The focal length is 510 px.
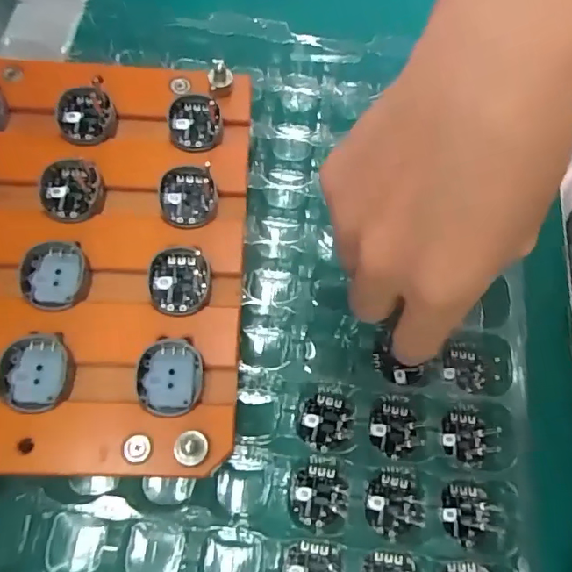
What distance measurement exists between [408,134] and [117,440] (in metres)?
0.15

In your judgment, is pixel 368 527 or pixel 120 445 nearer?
pixel 120 445

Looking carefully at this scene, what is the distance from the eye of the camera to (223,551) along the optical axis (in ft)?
0.71

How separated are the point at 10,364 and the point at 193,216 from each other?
9.4 cm

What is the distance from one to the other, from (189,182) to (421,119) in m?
0.11

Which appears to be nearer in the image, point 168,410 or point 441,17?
point 441,17

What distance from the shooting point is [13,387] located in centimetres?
19.5

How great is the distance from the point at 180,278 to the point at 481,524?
169mm

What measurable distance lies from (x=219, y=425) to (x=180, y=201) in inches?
3.90

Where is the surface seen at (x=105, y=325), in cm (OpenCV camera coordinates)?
(-7.4, 1.6, 20.9)

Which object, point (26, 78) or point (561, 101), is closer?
point (561, 101)

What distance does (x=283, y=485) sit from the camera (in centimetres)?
22.7

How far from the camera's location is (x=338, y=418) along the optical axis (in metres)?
0.24

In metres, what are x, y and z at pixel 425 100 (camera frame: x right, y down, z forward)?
(0.046, -0.061, 0.166)

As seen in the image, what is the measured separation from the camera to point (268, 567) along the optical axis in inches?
8.46

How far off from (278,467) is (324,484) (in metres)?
0.02

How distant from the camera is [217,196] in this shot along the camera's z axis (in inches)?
9.33

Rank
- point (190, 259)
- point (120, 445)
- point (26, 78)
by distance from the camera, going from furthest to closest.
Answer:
point (26, 78), point (190, 259), point (120, 445)

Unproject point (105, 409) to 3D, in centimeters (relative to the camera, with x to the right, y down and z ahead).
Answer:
(-7.0, 4.8, 19.7)

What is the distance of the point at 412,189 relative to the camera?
0.552 ft

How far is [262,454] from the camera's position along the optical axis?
23.2cm

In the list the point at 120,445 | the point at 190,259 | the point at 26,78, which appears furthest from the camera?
the point at 26,78

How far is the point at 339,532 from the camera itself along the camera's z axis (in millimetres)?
220
